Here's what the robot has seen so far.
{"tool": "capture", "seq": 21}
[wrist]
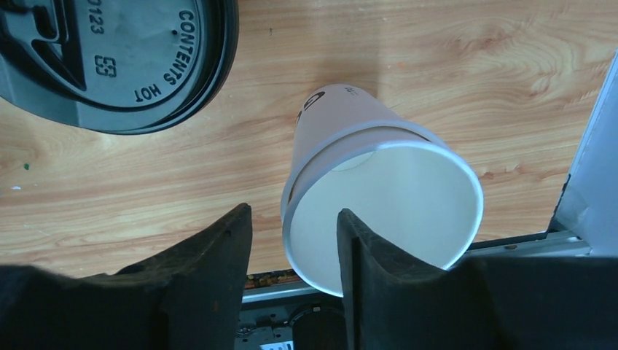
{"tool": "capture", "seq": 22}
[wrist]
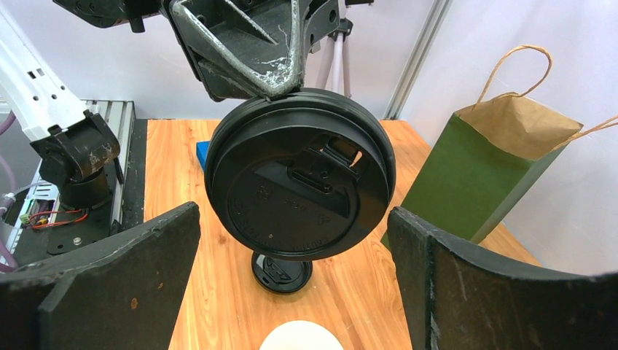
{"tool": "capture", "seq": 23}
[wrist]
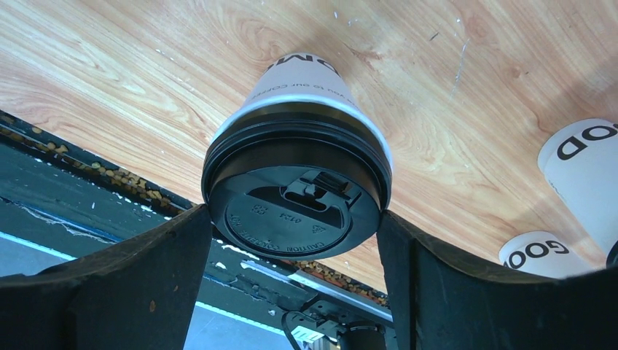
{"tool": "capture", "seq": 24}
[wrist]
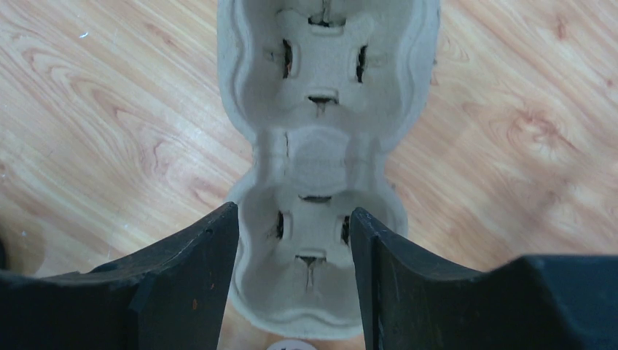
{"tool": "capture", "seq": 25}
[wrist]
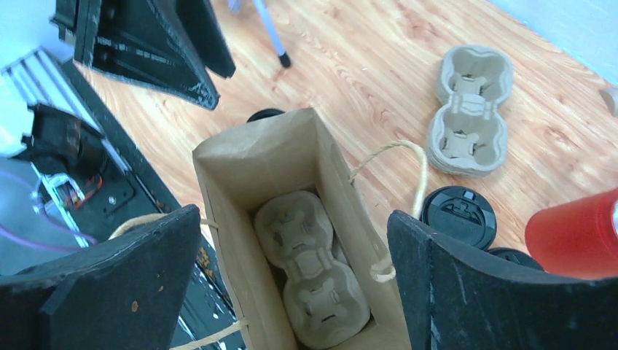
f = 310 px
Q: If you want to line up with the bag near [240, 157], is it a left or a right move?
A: Left
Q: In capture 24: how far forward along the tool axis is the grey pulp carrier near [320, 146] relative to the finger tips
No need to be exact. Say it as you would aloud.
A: Three centimetres
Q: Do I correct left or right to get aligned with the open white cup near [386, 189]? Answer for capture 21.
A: Right
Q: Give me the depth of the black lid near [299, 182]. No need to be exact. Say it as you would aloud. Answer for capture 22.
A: Thirteen centimetres
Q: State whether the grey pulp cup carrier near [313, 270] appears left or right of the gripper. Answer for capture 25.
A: Right
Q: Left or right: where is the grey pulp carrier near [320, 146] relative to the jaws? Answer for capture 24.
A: Right
